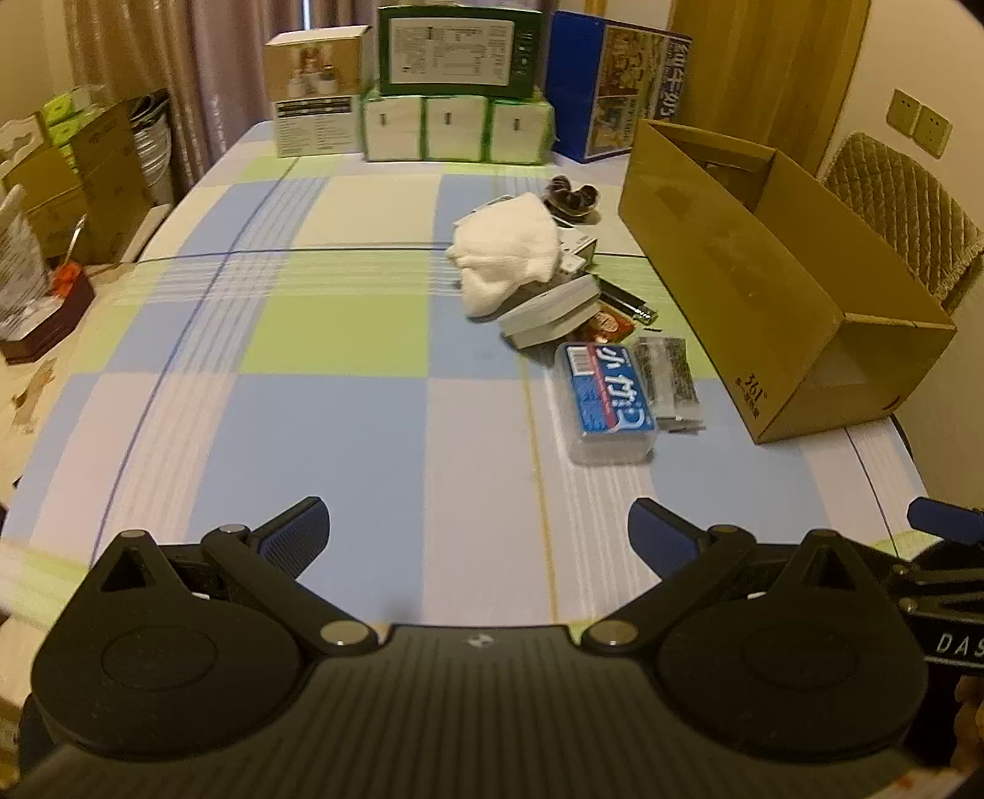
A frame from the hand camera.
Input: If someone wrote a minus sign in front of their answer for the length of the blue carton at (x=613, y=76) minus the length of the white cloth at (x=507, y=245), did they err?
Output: yes
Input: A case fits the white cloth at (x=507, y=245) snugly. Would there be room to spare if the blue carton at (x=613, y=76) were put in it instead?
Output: no
